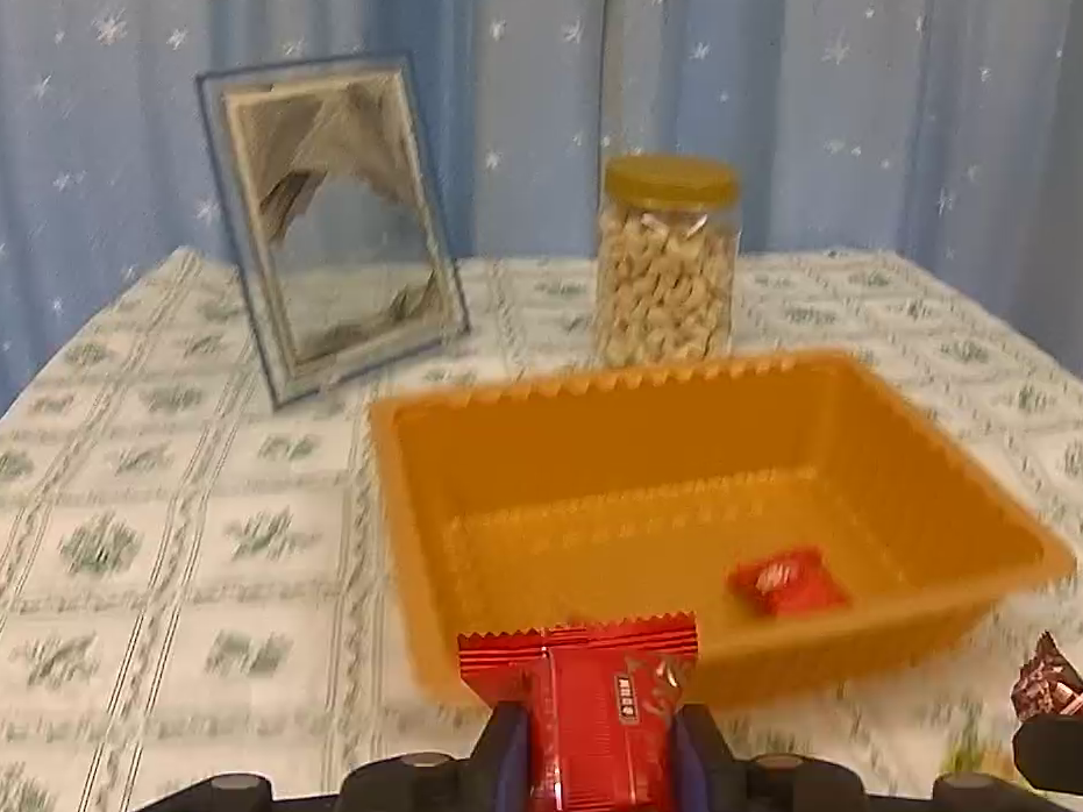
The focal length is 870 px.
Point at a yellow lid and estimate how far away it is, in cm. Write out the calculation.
Pixel: (670, 182)
Edge pixels: (604, 179), (739, 183)
Size in the image = √((739 - 604)² + (183 - 179)²) = 135 px
Actual size ≈ 8.9 cm
Distance from the camera = focal length × actual size / size in the image = 870 × 8.9 / 135 = 57.4 cm
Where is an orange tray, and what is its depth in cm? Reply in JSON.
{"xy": [560, 497], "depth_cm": 45.5}
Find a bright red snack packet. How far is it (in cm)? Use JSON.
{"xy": [599, 691], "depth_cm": 15.4}
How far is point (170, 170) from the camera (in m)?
0.724
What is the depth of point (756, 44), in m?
0.801
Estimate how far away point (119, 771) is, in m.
0.294
